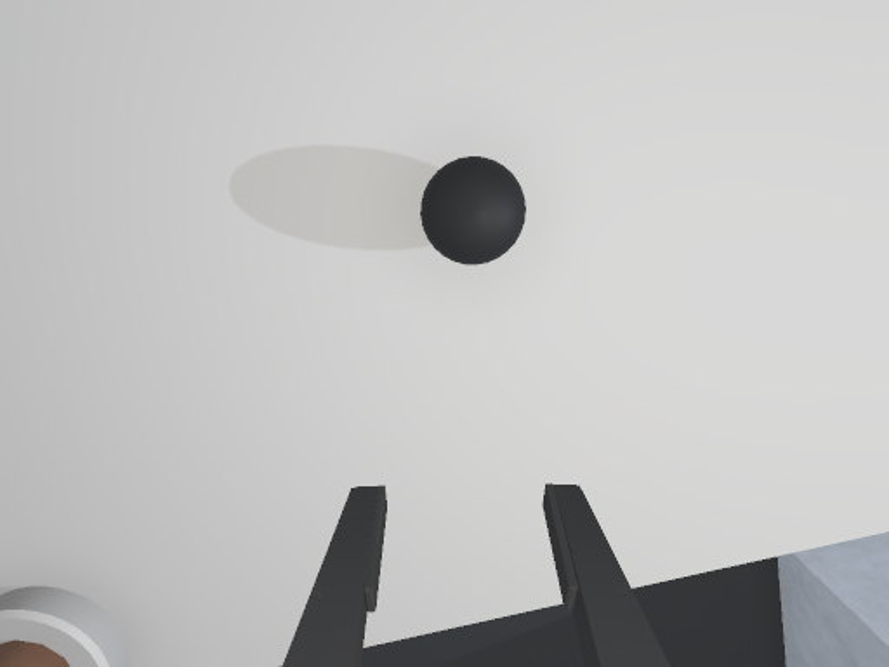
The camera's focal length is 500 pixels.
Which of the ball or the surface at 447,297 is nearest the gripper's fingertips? the ball
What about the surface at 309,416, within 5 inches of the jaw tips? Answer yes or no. no
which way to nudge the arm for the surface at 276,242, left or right left
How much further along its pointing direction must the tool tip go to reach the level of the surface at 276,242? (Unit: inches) roughly 5.7 inches
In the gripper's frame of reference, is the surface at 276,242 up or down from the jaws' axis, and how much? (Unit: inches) up 0.4 inches
